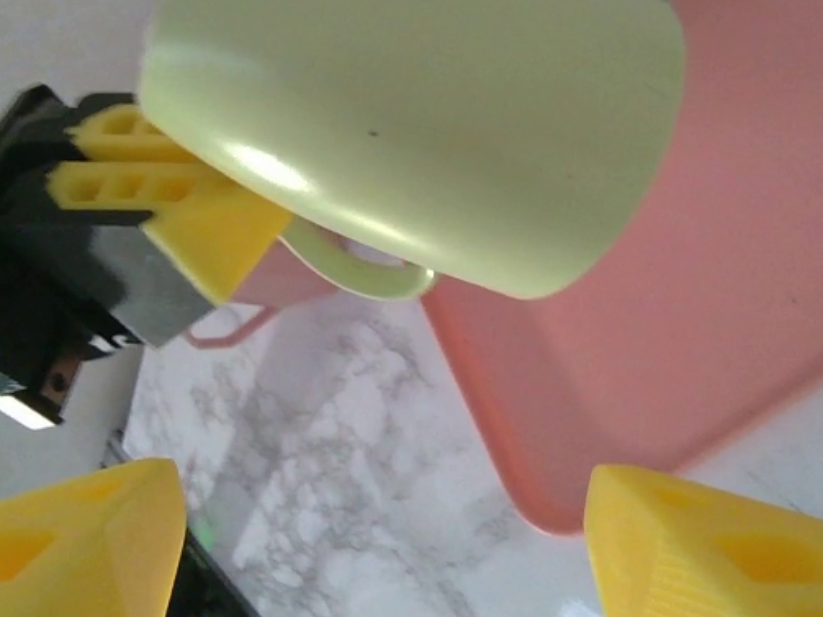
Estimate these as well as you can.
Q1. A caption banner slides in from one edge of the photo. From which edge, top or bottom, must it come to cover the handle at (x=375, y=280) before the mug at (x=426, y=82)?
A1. Bottom

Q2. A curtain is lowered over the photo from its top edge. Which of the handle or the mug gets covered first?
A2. The mug

